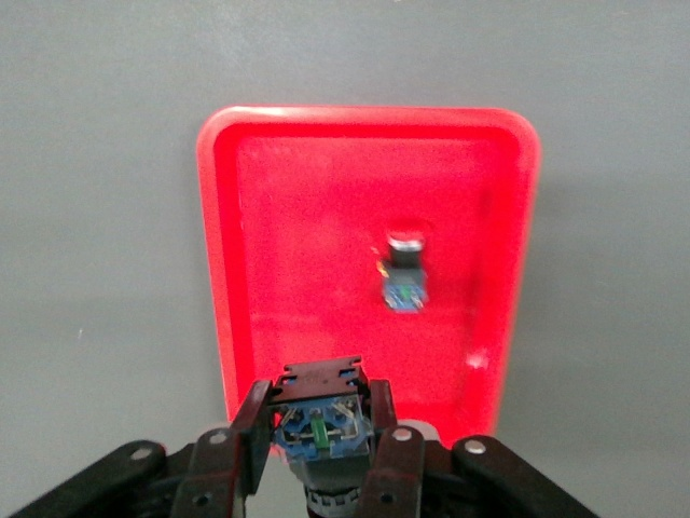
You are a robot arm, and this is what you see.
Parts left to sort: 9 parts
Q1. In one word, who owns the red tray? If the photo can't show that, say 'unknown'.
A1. Unknown

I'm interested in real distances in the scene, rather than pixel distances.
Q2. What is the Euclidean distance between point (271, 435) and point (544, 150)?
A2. 12.4 inches.

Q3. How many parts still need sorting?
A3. There are 9 parts left to sort.

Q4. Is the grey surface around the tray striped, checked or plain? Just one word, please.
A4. Plain

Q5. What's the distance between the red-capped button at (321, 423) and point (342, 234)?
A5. 9.7 inches.

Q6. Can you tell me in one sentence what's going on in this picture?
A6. A black gripper holds a part with a see-through blue section over a red tray on a grey surface, and a small component with a similar blue section lies in the tray.

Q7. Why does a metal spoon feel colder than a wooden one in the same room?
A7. Metal conducts heat away from your hand faster than wood does.

